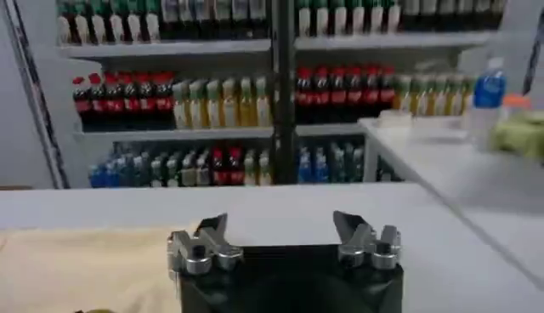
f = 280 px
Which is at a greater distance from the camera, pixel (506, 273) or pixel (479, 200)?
I think pixel (479, 200).
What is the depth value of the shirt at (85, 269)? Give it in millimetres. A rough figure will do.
I'd say 311 millimetres.
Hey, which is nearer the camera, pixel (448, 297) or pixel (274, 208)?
That would be pixel (448, 297).
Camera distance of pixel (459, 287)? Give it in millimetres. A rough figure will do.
273 millimetres from the camera.
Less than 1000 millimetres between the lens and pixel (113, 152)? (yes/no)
no
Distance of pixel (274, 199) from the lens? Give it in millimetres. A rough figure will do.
Somewhere near 459 millimetres.
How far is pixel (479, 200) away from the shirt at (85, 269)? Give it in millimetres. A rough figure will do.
Estimated: 554 millimetres.
